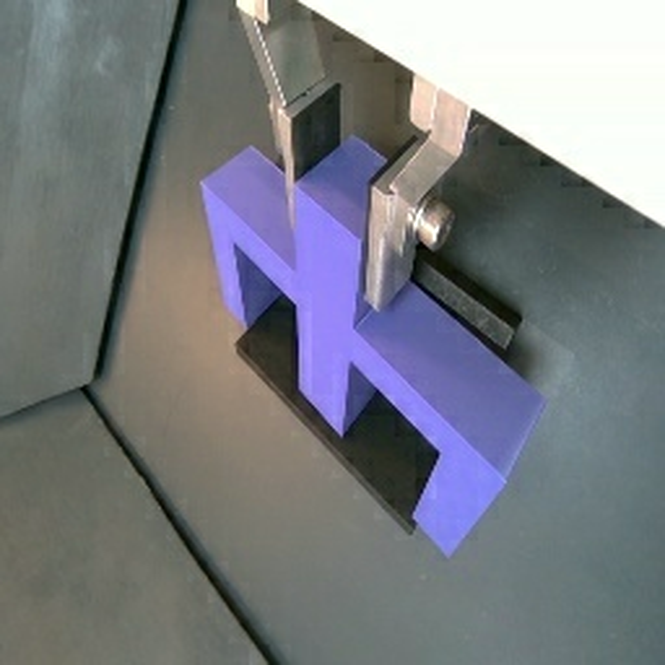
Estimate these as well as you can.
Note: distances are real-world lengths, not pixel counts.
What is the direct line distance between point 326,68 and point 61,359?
Around 28.2 centimeters.
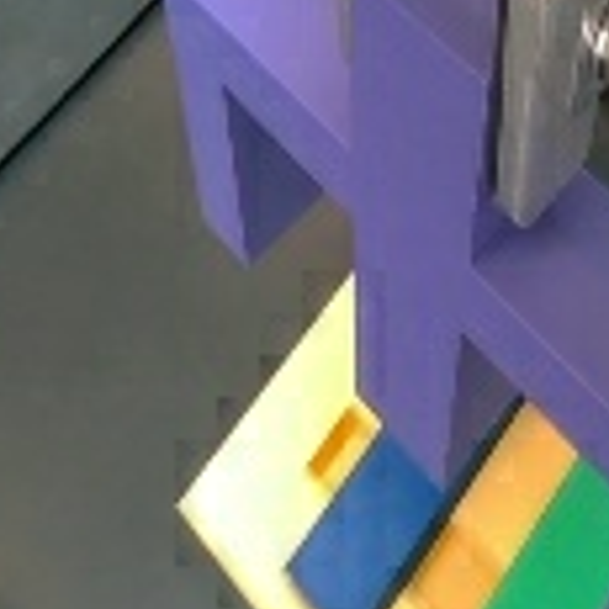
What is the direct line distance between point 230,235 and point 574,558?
Around 19.1 centimeters.
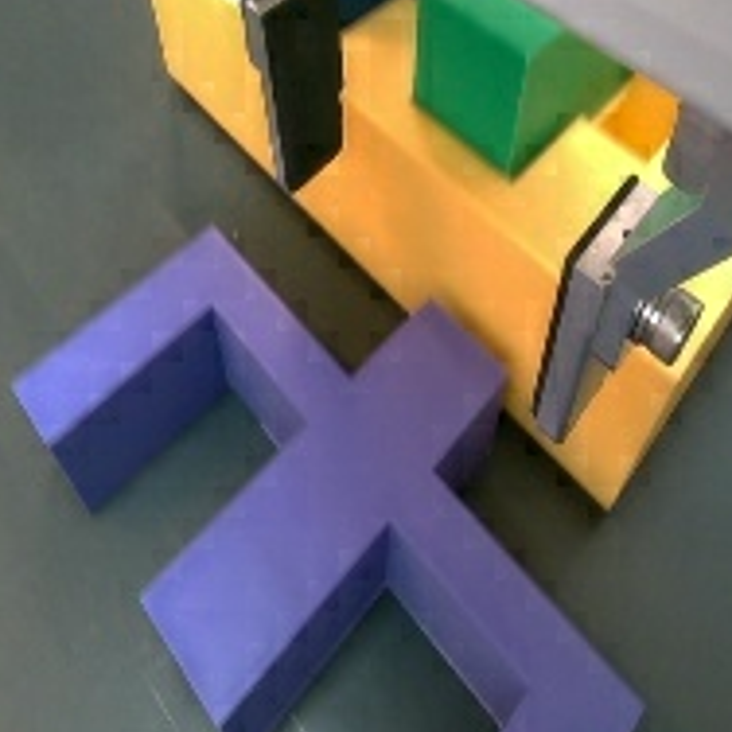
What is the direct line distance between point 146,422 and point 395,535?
Around 8.1 centimeters.
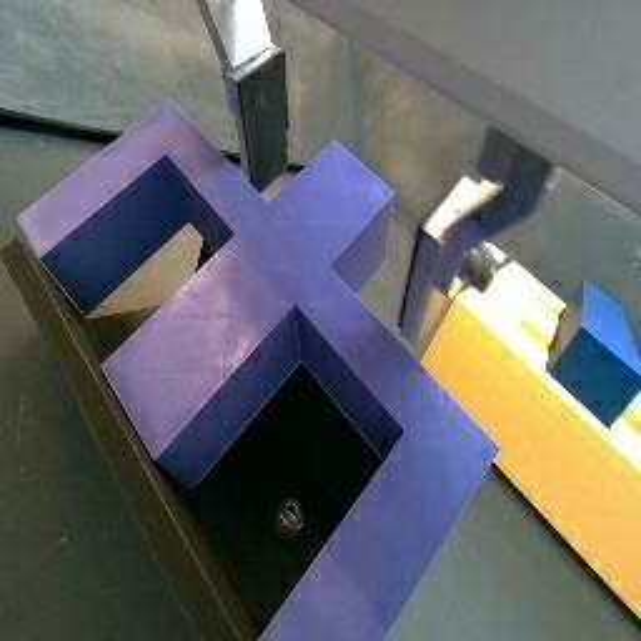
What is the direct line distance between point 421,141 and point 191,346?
Around 49.8 centimeters.
